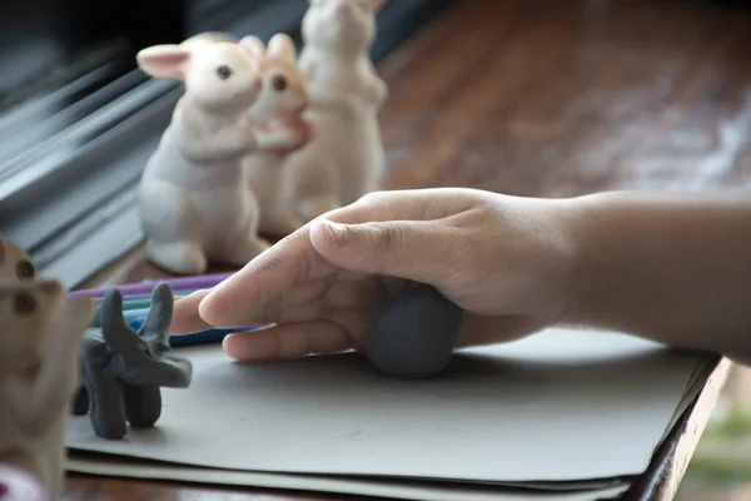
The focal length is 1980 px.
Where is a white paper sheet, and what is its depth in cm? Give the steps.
Position in the image: (423, 420)
Opposite edges: (68, 435), (679, 400)
Apparent span = sqrt((679 - 68)**2 + (435 - 400)**2) = 612 px
Physical span ~ 22.2 cm
Depth = focal length * physical span / apparent span = 1980 * 22.2 / 612 = 71.8 cm
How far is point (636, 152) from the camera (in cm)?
106.1
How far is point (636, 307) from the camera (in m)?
0.782
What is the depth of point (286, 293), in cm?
74.6
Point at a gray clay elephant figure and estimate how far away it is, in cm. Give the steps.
Position in the image: (129, 367)
Opposite edges: (105, 437), (160, 283)
Apparent span = sqrt((160 - 105)**2 + (437 - 283)**2) = 164 px
Physical span ~ 5.6 cm
Depth = focal length * physical span / apparent span = 1980 * 5.6 / 164 = 67.6 cm
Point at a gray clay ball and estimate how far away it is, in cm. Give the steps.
Position in the image: (414, 333)
Opposite edges: (379, 370), (448, 301)
Apparent span = sqrt((448 - 379)**2 + (370 - 301)**2) = 98 px
Physical span ~ 3.7 cm
Depth = focal length * physical span / apparent span = 1980 * 3.7 / 98 = 74.8 cm
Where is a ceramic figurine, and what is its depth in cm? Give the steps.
Position in the image: (204, 157)
Opposite edges: (197, 272), (212, 34)
Apparent span = sqrt((212 - 197)**2 + (272 - 34)**2) = 238 px
Physical span ~ 10.0 cm
Depth = focal length * physical span / apparent span = 1980 * 10.0 / 238 = 83.2 cm
